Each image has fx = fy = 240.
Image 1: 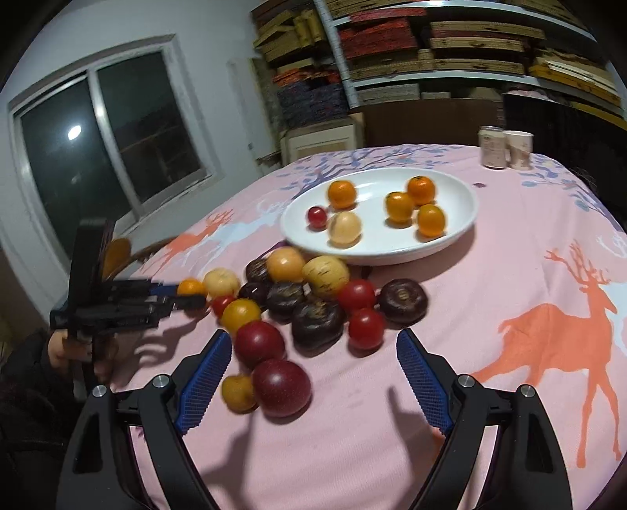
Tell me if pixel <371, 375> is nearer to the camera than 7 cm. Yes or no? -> no
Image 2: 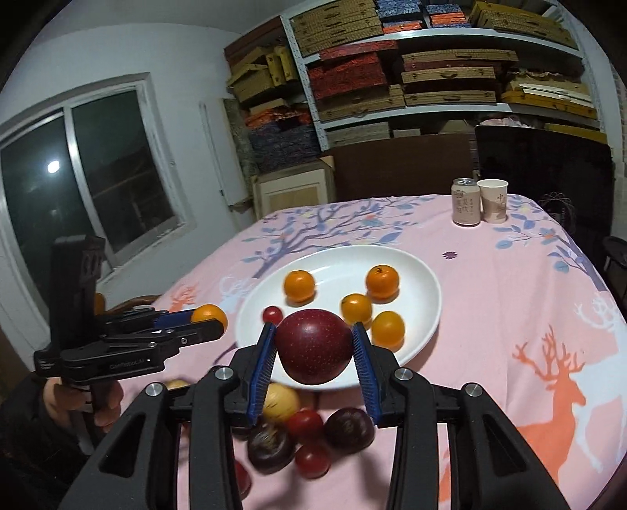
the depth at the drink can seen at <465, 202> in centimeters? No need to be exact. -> around 40 cm
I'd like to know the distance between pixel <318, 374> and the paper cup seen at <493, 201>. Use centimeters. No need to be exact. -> around 49 cm
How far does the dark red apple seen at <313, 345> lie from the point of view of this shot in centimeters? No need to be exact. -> around 11 cm
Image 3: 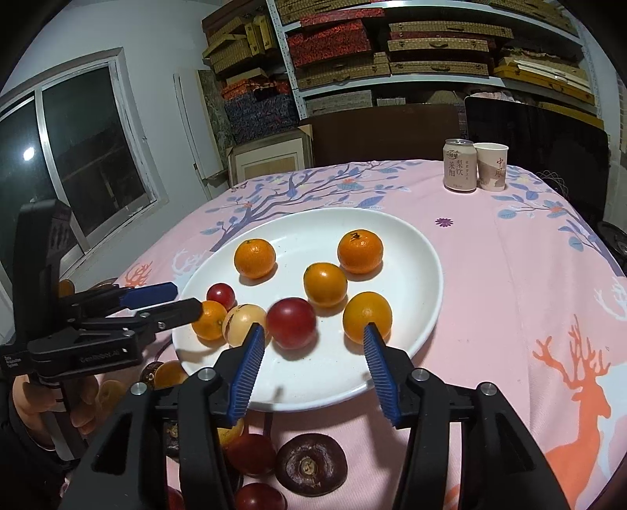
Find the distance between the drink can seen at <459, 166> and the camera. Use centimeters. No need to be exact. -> around 34 cm
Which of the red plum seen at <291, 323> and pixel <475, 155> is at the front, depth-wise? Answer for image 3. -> the red plum seen at <291, 323>
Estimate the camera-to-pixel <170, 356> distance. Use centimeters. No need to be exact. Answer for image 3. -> around 21 cm
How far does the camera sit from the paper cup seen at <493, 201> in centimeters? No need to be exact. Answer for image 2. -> around 38 cm
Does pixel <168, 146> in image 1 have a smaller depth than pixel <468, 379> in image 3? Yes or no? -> no
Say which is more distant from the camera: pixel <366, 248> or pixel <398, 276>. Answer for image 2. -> pixel <366, 248>
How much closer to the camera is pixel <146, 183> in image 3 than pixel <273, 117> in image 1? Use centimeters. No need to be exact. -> 44 cm
